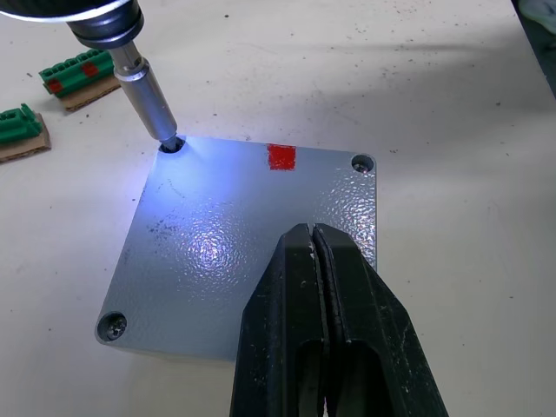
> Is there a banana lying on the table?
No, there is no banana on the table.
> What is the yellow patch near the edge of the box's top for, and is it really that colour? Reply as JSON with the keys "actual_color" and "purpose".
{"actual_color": "red", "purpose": "not clear from the photo"}
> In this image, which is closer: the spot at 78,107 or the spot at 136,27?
spot at 136,27
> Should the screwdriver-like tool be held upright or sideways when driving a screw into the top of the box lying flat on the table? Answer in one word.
Upright
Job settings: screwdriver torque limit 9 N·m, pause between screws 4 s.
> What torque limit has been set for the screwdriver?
The screwdriver's torque limit is set to 9 N·m.
